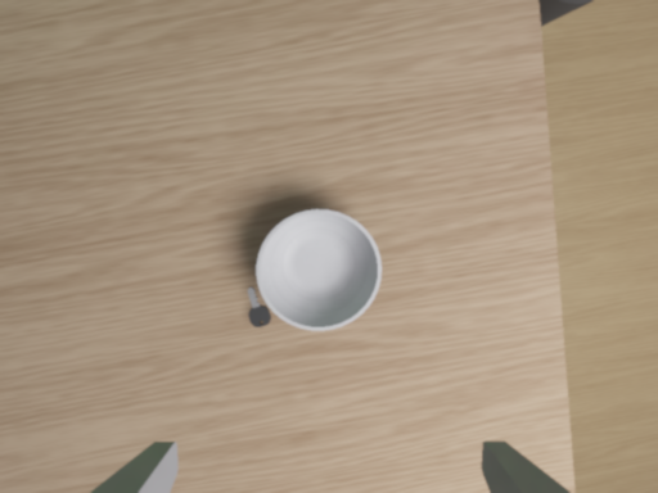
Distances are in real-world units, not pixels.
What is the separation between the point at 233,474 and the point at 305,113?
0.356m

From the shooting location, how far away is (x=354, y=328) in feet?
1.547

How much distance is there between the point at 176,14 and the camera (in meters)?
0.410

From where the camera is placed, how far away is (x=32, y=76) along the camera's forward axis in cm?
41.4

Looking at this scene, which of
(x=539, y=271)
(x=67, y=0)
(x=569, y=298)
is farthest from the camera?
(x=569, y=298)

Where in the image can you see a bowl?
(319, 270)

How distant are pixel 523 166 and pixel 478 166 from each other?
41mm

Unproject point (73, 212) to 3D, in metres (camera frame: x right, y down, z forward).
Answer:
(-0.224, -0.030, 0.438)

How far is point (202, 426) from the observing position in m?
0.485

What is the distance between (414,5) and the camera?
1.366ft

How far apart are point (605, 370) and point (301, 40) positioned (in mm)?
1413

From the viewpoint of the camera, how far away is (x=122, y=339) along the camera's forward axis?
0.464 metres

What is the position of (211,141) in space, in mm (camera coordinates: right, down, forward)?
(-101, -90, 431)

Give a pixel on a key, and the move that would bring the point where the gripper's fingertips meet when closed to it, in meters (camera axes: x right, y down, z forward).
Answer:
[257, 311], offset (-0.066, 0.006, 0.331)

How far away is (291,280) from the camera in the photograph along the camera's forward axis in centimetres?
45.4

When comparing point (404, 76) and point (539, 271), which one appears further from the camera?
point (539, 271)

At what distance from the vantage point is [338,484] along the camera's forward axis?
0.505 meters

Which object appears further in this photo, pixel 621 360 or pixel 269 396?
pixel 621 360

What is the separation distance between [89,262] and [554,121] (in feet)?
3.957
